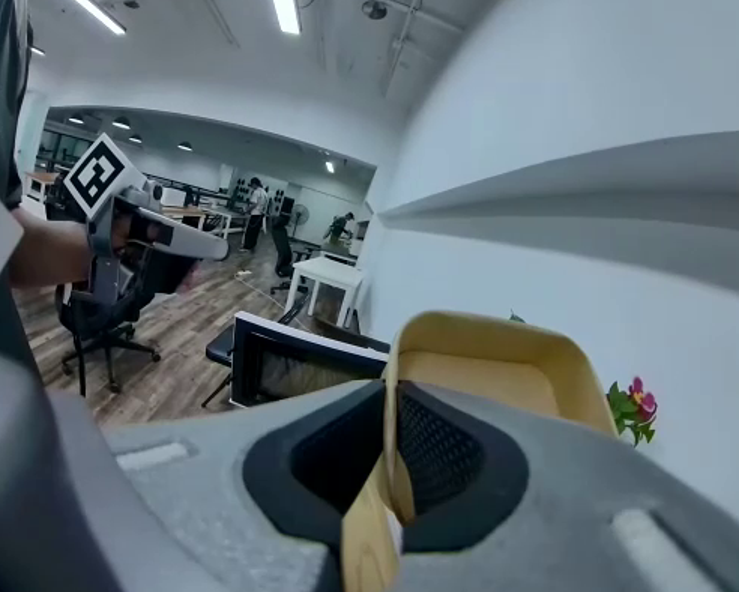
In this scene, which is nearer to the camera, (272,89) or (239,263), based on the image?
(272,89)

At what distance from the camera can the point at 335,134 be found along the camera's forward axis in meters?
2.542

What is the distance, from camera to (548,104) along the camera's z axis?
12.76 inches

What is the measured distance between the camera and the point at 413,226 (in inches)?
66.88

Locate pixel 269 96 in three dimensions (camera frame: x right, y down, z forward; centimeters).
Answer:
(-140.6, -256.4, 228.6)

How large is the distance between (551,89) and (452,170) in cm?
50.9

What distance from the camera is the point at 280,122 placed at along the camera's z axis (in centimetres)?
241.4

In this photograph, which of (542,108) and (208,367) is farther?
(208,367)

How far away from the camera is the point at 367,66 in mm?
2037

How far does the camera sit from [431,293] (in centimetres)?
112.3

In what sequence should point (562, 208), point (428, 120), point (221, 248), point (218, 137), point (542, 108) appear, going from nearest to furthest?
point (221, 248)
point (542, 108)
point (562, 208)
point (428, 120)
point (218, 137)

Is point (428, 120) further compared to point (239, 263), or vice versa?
point (239, 263)

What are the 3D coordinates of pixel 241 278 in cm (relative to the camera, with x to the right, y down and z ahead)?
(-189.7, -22.4, 319.5)

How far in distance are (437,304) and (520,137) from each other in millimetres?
753

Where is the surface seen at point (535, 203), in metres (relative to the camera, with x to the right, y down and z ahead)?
(0.494, -0.271, 0.544)

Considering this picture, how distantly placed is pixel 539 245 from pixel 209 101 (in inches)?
157.87

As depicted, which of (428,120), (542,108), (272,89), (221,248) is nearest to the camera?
(221,248)

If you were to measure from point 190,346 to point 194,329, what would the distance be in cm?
25.1

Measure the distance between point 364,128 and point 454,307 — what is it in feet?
9.274

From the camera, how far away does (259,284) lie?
319.9 centimetres

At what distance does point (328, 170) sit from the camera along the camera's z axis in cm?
398.9

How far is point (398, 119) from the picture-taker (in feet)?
8.396

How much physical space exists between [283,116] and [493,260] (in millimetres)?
3183
